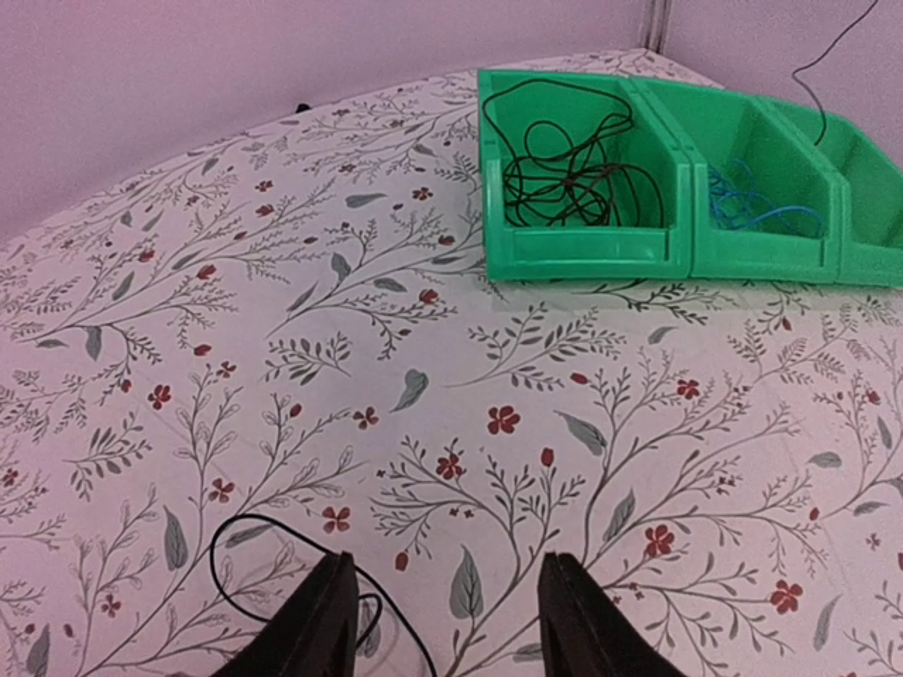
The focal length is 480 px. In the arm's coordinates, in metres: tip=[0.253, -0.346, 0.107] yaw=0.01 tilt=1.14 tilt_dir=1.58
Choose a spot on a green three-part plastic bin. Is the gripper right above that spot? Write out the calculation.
Green three-part plastic bin: pixel (835, 253)
Where the gripper would land: (451, 621)
Offset right in the image: about 0.257 m
Offset up in the image: about 0.176 m
Image right, in the arm's axes = (cos(yaw), sin(yaw)) = (cos(0.01), sin(0.01)) = (1.000, 0.010)
Image up, in the arm's axes = (-sin(yaw), cos(yaw)) = (-0.010, 1.000)
Move = offset right * image right + offset up * image up = 0.257 * (1.000, 0.010) + 0.176 * (-0.010, 1.000) = (0.255, 0.179) m
Goal = tip + move = (0.253, -0.346) + (0.255, 0.179) = (0.508, -0.167) m
Distance to move = sqrt(0.255^2 + 0.179^2) = 0.312 m
Lined up (within 0.02 m)? 0.312 >= 0.02, so no
